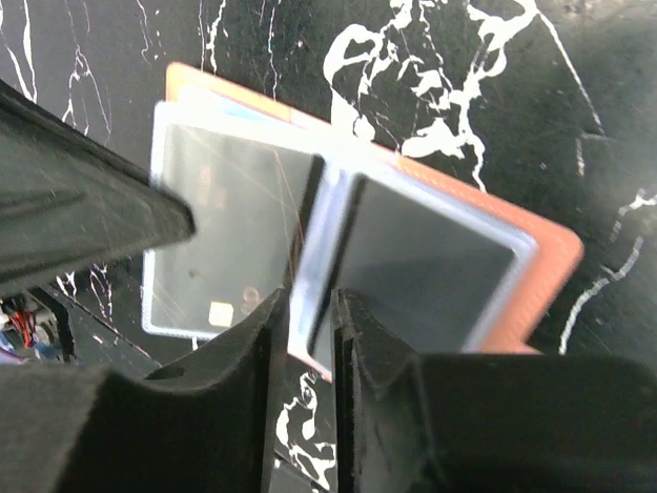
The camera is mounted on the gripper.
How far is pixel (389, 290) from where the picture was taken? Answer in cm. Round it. 14 centimeters
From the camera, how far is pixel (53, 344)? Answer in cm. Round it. 34 centimeters
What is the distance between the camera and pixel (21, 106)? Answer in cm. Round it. 12 centimeters
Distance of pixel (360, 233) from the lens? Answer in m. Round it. 0.14 meters
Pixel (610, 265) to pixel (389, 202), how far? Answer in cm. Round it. 6 centimeters
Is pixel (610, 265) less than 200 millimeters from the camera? Yes
